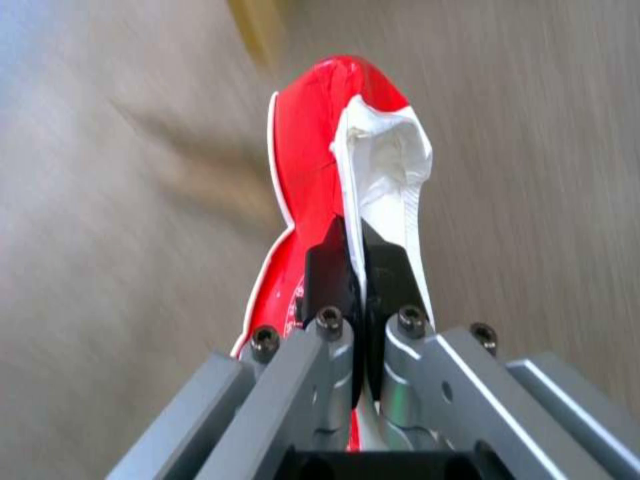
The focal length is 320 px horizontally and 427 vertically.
Q: In this picture, how far from the camera is the spot at pixel (635, 256)?
A: 25.8 centimetres.
Q: In this picture, how far from the camera is the spot at pixel (586, 227)?
A: 27.4 centimetres.
Q: In this picture, how far from the camera is the spot at pixel (624, 306)?
A: 24.9 centimetres.
Q: In this picture, how far from the camera is the spot at pixel (414, 95)?
A: 36.7 centimetres.
Q: In this picture, how far from the camera is the spot at pixel (273, 423)?
A: 6.2 centimetres.
Q: In this picture, how far from the camera is the spot at pixel (409, 387)?
A: 8.7 centimetres.
Q: Give me the direct distance from the spot at pixel (624, 306) to the spot at pixel (551, 279).
A: 5.0 centimetres.
Q: What's the camera's distance to the spot at pixel (551, 279)?
A: 26.9 centimetres.
